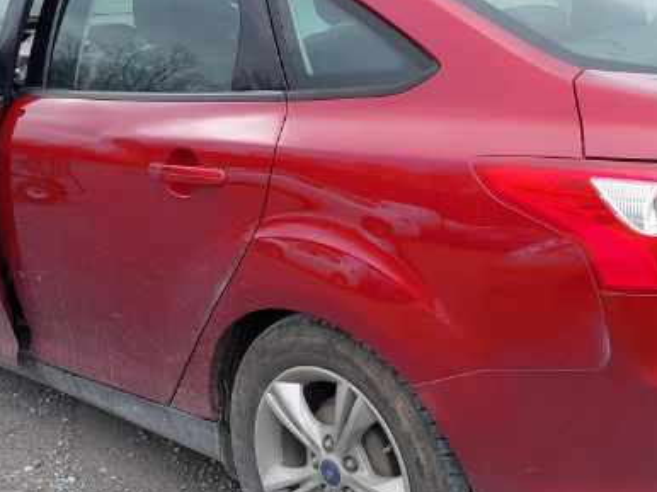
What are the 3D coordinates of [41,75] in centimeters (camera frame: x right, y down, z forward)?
(-79, -47, 308)

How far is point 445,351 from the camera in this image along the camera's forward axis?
217 cm

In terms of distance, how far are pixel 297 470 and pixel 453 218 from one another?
838 mm

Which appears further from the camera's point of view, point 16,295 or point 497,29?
point 16,295

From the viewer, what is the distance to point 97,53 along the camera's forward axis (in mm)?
2982

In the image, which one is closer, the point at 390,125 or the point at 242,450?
the point at 390,125

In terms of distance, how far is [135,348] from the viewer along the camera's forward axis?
9.61 feet

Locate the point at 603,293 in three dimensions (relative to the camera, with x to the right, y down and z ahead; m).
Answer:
(0.48, 0.08, 1.96)

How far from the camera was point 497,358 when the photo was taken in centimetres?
210

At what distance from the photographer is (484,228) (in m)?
2.09

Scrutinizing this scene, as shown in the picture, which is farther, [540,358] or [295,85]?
[295,85]

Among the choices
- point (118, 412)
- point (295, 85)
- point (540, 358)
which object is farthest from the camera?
point (118, 412)

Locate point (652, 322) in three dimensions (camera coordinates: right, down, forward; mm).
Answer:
(564, 133, 1939)

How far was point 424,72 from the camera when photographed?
2.29 m

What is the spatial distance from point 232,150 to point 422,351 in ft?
2.19

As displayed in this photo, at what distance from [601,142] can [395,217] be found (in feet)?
1.43

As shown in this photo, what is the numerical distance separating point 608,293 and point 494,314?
227 mm

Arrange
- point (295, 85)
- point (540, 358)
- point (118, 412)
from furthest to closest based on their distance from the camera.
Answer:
1. point (118, 412)
2. point (295, 85)
3. point (540, 358)

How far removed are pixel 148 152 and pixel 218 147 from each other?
9.1 inches

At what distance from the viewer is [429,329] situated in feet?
7.15

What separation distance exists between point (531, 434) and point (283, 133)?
0.84 m

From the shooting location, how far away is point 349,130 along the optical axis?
7.67ft

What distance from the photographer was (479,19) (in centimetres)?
230
